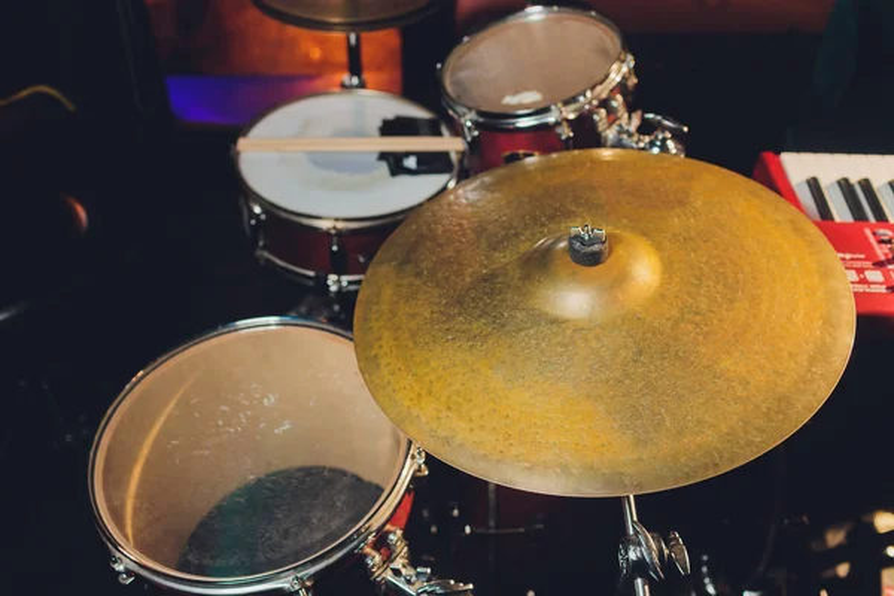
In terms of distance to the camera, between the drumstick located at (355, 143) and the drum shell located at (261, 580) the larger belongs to the drumstick.
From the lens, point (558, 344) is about 1.34 metres away.
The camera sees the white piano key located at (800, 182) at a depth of 1.70 metres.
